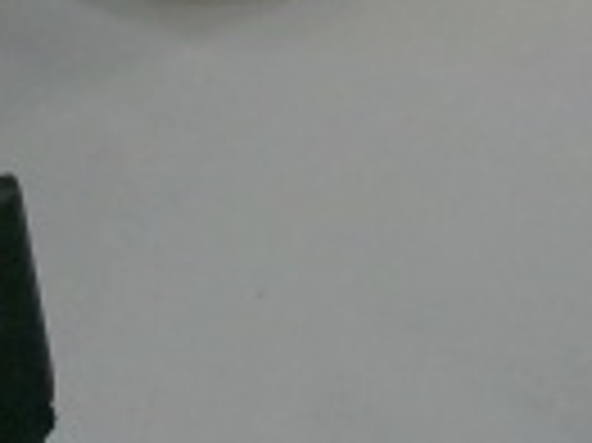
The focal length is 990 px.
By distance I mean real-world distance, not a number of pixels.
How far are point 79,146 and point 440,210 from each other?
108mm

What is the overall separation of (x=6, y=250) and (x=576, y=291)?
145 millimetres

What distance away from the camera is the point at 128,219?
0.841ft

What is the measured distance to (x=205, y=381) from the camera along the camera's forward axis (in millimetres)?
206

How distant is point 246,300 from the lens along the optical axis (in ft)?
0.732

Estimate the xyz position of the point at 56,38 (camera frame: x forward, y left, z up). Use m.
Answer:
(0.347, 0.078, 0.061)

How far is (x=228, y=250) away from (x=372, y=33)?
0.110 meters

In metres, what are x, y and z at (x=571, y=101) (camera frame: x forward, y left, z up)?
(0.266, -0.077, 0.033)

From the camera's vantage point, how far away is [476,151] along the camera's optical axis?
0.836 ft

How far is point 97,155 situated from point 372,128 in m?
0.076

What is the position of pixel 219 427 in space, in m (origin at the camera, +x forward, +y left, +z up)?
(0.196, 0.014, -0.040)

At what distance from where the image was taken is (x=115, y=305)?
231 millimetres

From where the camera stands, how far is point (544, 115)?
0.862 feet

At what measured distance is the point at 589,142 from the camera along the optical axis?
24.9cm

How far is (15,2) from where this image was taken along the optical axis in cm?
37.5

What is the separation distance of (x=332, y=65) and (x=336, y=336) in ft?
0.391

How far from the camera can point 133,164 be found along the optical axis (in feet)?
0.906
